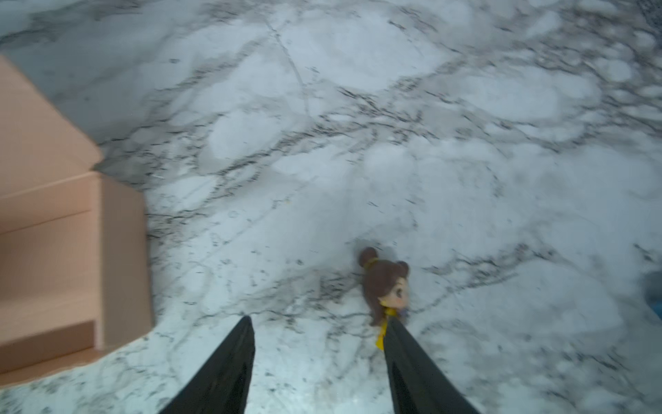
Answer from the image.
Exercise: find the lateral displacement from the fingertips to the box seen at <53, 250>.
Around 224mm left.
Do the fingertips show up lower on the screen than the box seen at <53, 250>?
Yes.
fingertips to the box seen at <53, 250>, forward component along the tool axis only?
Around 90mm to go.
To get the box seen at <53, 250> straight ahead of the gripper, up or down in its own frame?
Shift down.
